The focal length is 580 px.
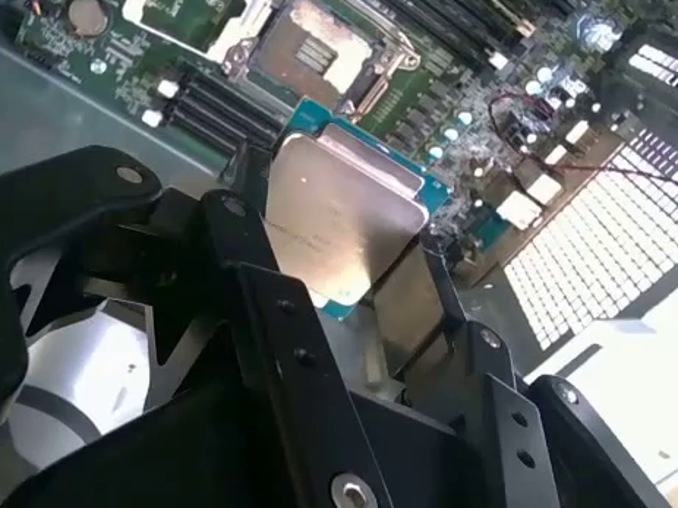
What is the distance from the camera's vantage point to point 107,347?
1.353 feet

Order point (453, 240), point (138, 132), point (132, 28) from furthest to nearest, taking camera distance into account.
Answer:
point (453, 240) → point (138, 132) → point (132, 28)

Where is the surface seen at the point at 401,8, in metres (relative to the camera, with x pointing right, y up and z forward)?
(0.034, 0.132, 0.306)

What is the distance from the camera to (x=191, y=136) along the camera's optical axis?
1.132 feet

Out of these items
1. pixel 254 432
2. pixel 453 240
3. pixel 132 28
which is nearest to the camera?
pixel 254 432

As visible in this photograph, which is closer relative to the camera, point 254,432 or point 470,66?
point 254,432

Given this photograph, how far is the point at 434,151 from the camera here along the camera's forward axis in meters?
0.35

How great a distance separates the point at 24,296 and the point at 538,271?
0.29m

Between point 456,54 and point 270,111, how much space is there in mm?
111

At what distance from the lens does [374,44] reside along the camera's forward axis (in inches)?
12.49

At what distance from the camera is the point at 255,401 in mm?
74

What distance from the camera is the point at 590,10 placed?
31.5 centimetres

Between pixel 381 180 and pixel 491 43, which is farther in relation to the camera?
pixel 491 43

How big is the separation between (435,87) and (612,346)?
16.5cm

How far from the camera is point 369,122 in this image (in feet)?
1.13

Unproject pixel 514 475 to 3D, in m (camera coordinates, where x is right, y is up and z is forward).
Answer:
(0.024, -0.030, 0.080)

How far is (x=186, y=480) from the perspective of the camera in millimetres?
64

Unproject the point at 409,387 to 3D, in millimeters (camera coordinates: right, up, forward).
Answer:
(15, -28, 126)

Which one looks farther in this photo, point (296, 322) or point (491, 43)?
point (491, 43)

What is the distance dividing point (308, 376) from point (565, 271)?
0.27m

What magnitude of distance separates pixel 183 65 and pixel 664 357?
445 mm

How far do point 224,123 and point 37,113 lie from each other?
0.11 meters

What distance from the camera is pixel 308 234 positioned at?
0.15 metres
